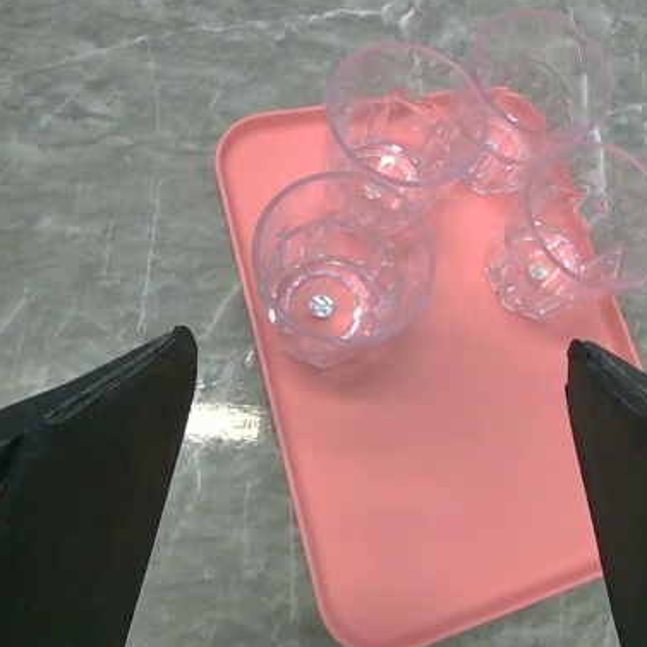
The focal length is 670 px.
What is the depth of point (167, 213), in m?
0.385
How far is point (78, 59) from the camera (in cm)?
40.4
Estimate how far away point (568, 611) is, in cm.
36.5
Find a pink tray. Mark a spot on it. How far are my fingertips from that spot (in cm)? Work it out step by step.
Where the fingertips would meet: pixel (379, 352), depth: about 14.9 cm
Pink tray: pixel (440, 503), depth: about 36.6 cm
Forward = object depth - fingertip depth = 36.6 - 14.9 = 21.7 cm
Right of the fingertips: about 2.4 cm
Down from the fingertips: about 10.9 cm
Total distance = sqrt(forward^2 + right^2 + down^2) = sqrt(21.7^2 + 2.4^2 + 10.9^2) = 24.4 cm
